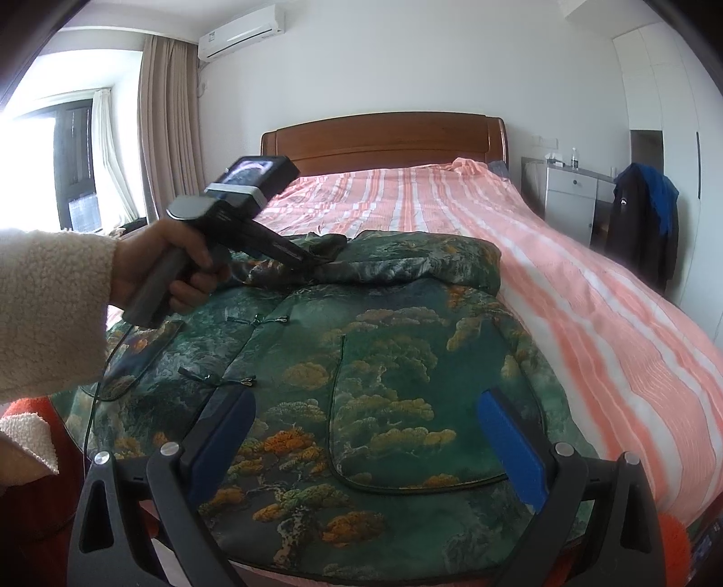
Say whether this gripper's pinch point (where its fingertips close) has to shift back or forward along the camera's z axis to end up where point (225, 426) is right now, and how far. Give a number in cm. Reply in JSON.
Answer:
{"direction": "back", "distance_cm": 5.3}

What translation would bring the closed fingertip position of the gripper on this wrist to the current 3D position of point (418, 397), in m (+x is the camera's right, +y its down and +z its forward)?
(0.032, 0.020, 0.037)

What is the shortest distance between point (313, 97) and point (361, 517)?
2.561 metres

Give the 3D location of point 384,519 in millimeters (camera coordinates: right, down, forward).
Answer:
(9, 105, 108)

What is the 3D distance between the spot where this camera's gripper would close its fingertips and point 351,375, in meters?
0.059

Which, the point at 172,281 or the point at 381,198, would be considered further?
the point at 381,198

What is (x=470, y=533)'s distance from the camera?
0.094 m

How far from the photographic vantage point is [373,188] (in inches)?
61.76

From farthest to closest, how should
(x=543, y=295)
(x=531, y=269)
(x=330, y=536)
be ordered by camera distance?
(x=531, y=269) > (x=543, y=295) > (x=330, y=536)

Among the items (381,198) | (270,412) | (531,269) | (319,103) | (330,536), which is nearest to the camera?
(330,536)

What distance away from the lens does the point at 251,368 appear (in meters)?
0.203

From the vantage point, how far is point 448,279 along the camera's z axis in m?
0.292

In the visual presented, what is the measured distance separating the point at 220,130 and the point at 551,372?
299.1 centimetres

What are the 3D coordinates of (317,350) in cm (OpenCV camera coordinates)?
(-3.9, 3.3, 21.5)

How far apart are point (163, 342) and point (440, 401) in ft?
0.918

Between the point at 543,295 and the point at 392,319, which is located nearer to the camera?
the point at 392,319

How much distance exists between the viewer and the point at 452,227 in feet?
2.415

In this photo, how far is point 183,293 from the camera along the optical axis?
0.656 ft

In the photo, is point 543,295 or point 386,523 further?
point 543,295

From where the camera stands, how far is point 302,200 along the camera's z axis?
4.868 feet

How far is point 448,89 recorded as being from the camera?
1606 millimetres

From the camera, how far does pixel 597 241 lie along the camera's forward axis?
4.547ft

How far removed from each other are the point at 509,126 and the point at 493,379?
2.383 meters

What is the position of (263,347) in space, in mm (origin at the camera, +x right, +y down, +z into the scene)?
(-89, 34, 225)

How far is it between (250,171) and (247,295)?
162 mm

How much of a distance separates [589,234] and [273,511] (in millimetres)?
2201

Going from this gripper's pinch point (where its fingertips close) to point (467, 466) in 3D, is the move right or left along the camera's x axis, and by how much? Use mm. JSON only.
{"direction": "right", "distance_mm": 54}
